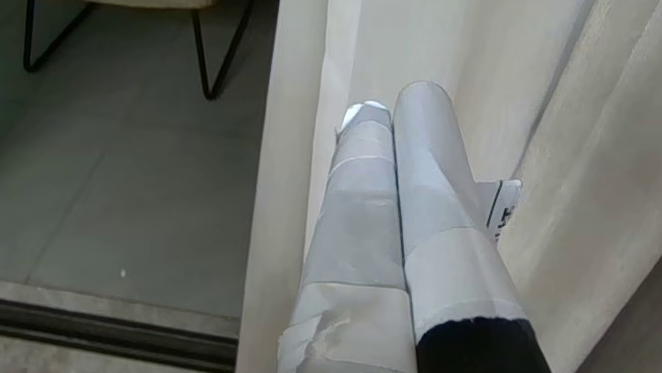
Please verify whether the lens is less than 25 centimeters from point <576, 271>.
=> no
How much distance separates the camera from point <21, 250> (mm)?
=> I'd estimate 1388 millimeters.
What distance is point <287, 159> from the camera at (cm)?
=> Approximately 46.8 centimeters.
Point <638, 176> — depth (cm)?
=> It's 31.5 centimeters away.
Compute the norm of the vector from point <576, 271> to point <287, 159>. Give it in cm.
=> Straight line: 22.6 centimeters.
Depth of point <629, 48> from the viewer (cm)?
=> About 29.4 centimeters.
